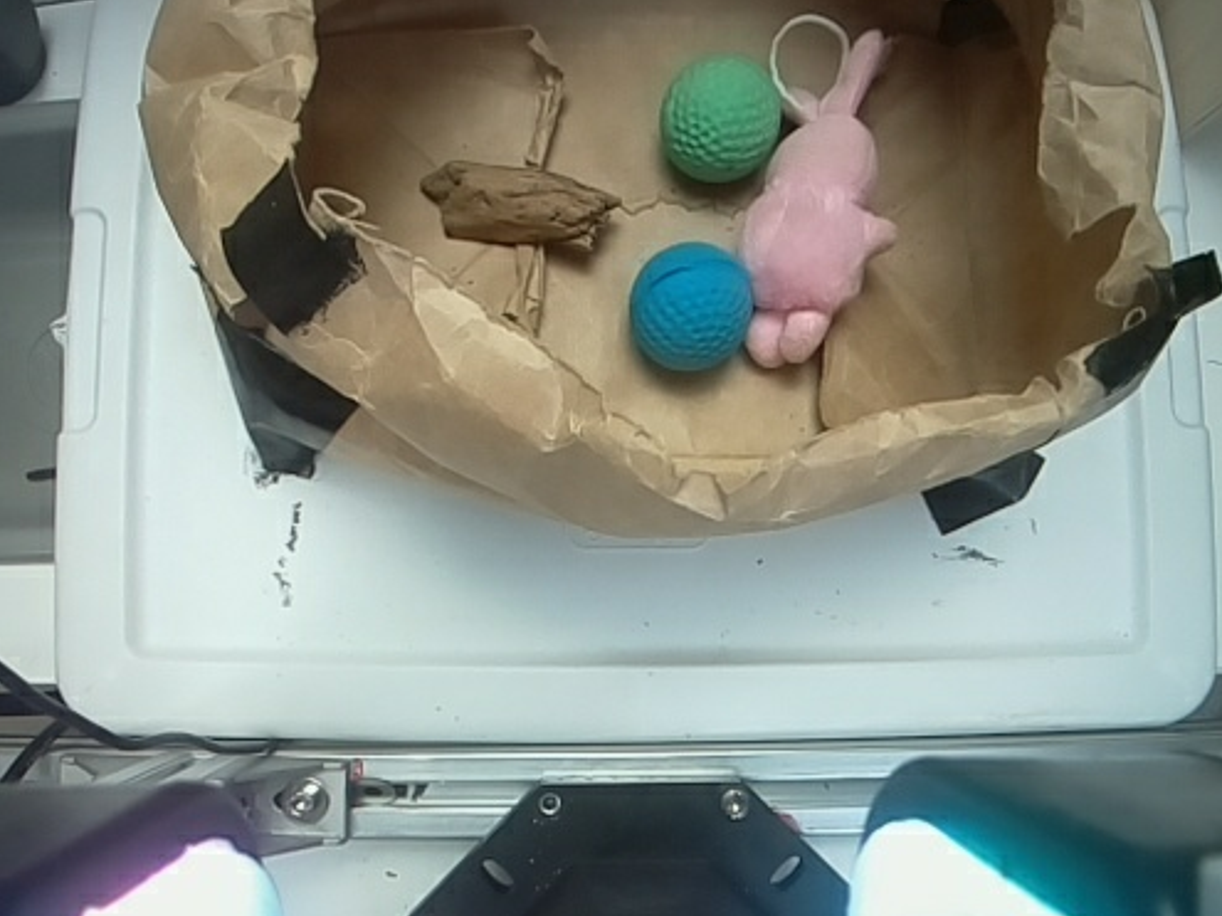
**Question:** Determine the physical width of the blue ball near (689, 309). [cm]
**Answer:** About 3.9 centimetres.

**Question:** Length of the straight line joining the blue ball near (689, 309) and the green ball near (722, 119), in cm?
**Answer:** 6.6 centimetres or so.

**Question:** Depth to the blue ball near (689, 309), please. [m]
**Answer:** Looks like 0.257 metres.

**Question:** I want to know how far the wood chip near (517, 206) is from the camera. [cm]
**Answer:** 27.8 centimetres or so.

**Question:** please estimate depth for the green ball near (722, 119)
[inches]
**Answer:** About 10.3 inches.

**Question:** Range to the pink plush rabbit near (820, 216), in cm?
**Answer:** The depth is 25.0 centimetres.

